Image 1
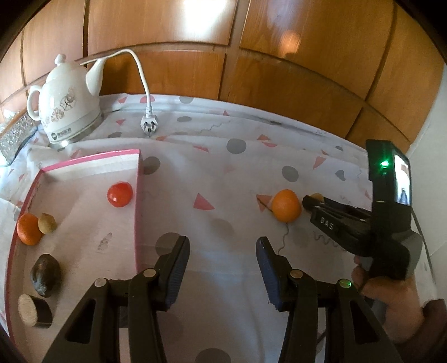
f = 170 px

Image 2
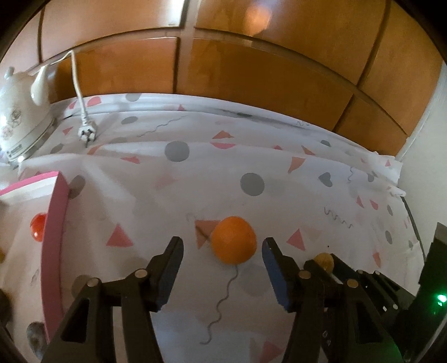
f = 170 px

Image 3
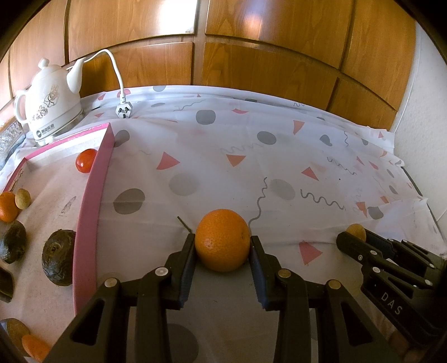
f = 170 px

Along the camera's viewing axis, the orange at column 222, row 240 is 0.10 meters out.
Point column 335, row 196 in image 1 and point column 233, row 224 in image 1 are 0.20 meters apart.
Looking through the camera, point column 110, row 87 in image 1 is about 0.30 meters away.
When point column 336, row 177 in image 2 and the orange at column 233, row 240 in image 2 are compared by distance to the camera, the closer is the orange at column 233, row 240 in image 2.
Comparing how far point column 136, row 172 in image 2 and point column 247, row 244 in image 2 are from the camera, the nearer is point column 247, row 244 in image 2.
